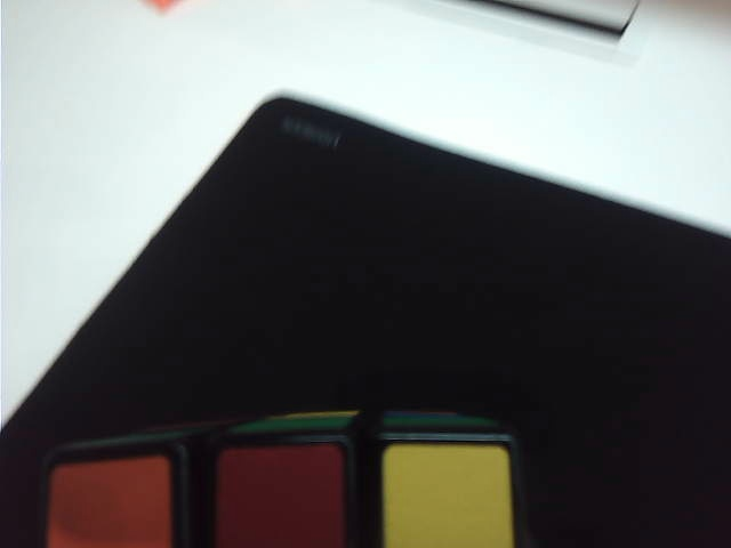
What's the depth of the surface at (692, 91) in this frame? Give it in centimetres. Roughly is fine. 28 centimetres.
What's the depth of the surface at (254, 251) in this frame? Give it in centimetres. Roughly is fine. 26 centimetres.
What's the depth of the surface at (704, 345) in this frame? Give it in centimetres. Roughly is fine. 21 centimetres.
